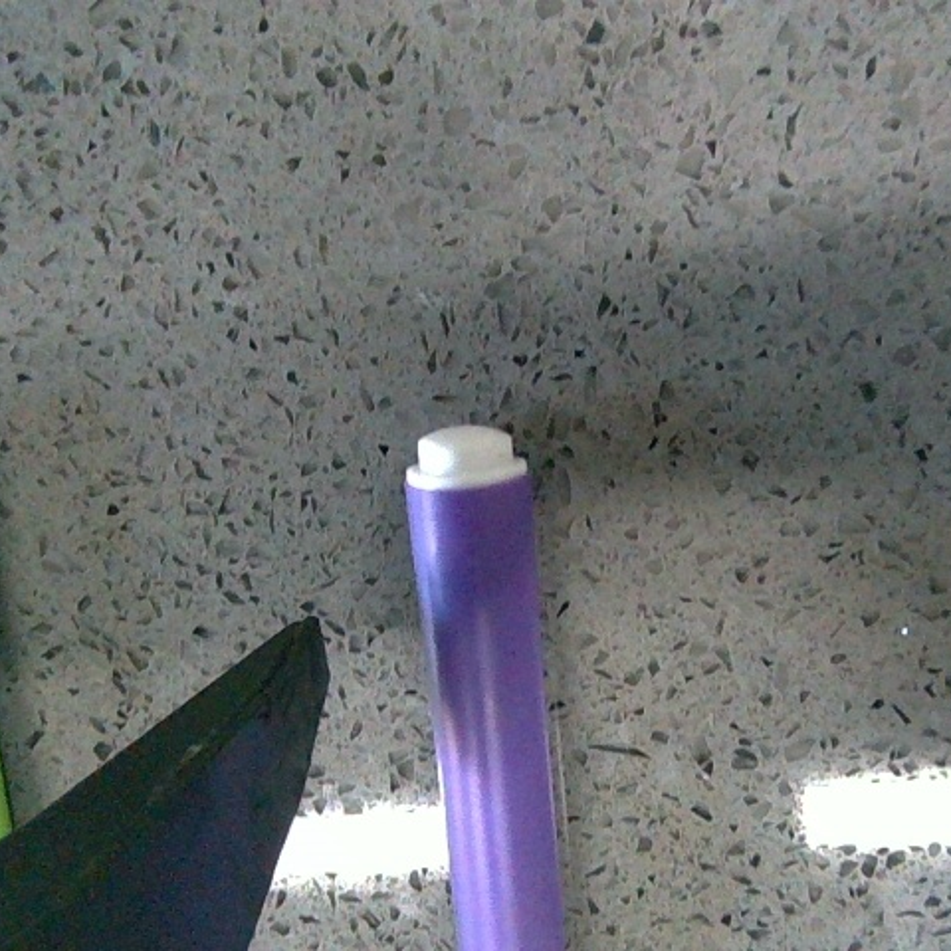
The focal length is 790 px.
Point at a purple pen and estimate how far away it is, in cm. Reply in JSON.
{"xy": [470, 500], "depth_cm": 9.3}
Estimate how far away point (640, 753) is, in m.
0.109
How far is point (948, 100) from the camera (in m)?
0.092
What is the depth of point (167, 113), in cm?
10.1
